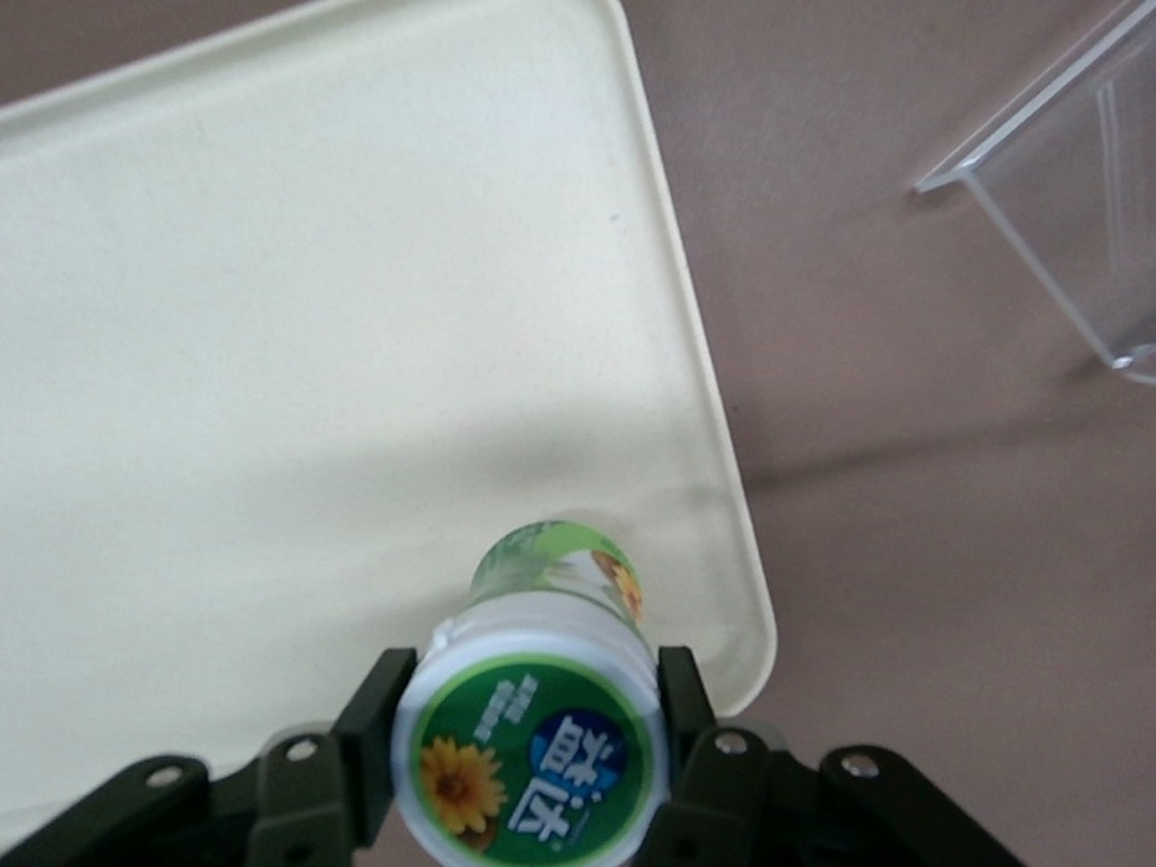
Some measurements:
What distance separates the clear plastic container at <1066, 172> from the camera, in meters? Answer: About 0.220m
